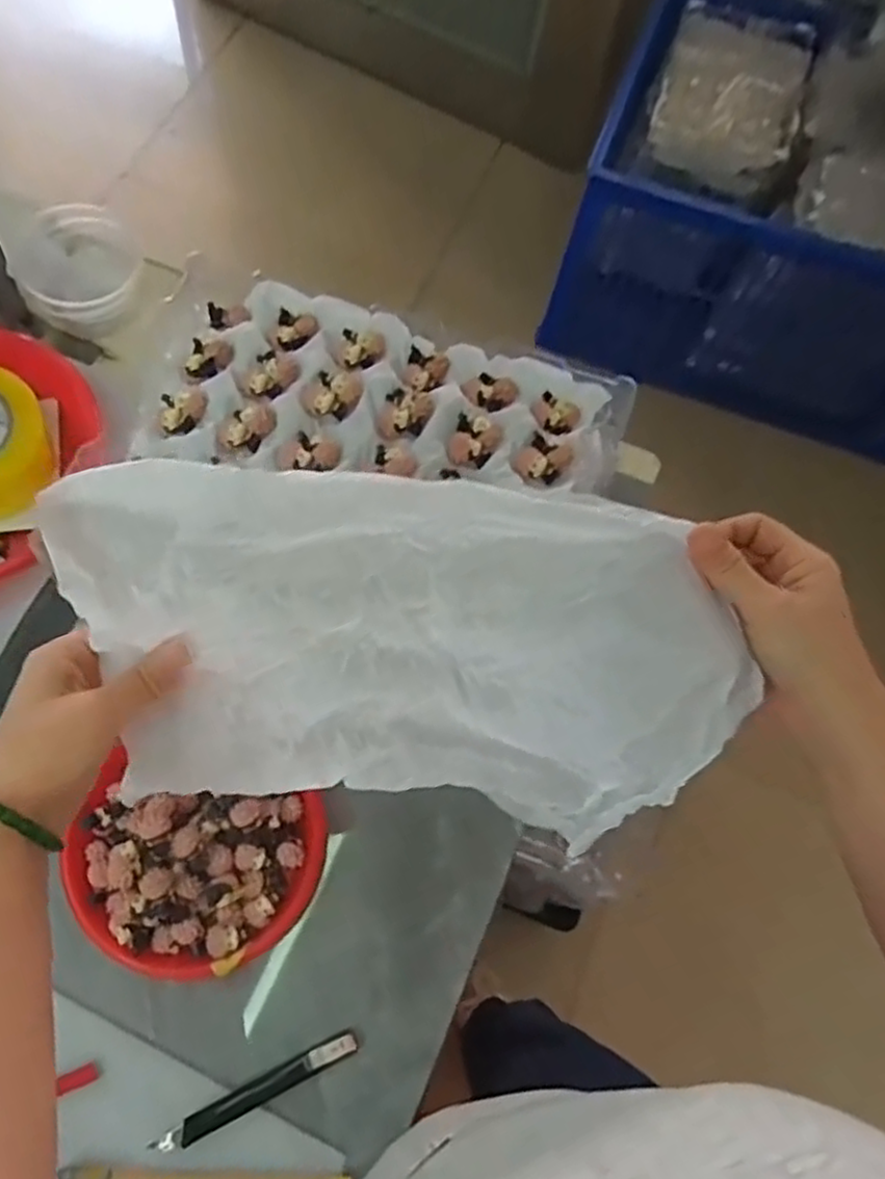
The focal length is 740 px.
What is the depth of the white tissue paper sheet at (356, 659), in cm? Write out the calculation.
Opposite edges: (66, 599), (765, 686)
Real size ≈ 34.8 cm
Size in the image = √((765 - 66)² + (686 - 599)²) = 704 px
Depth = focal length × real size / size in the image = 740 × 34.8 / 704 = 36.6 cm
